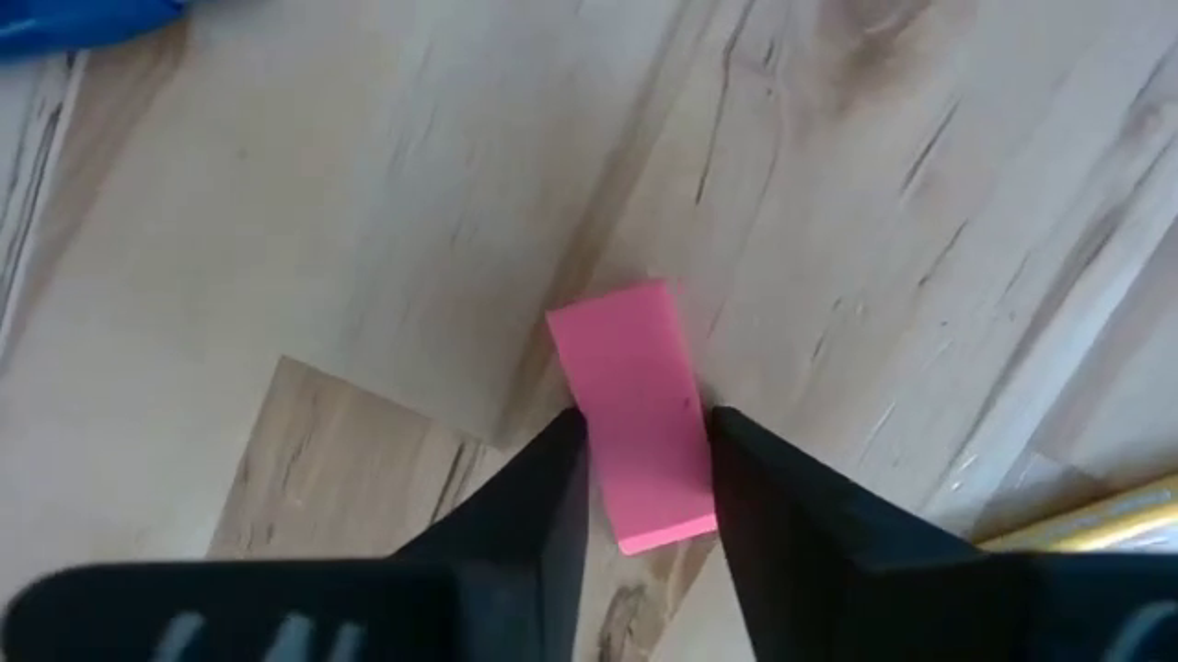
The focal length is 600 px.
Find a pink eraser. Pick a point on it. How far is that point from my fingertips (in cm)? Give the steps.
Where the fingertips would meet: pixel (657, 436), depth ≈ 10.9 cm
Pink eraser: pixel (615, 331), depth ≈ 9.4 cm
Ahead = object depth − fingertip depth = 9.4 − 10.9 = -1.5 cm
Right of the fingertips ≈ -0.8 cm
Down from the fingertips ≈ -1.9 cm
Straight-line distance = √(ahead² + right² + down²) = √((-1.5)² + (-0.8)² + (-1.9)²) = 2.5 cm
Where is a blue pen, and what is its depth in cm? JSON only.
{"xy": [59, 34], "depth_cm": 8.5}
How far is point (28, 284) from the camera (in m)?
0.094
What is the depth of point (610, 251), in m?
0.096
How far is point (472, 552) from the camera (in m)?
0.059
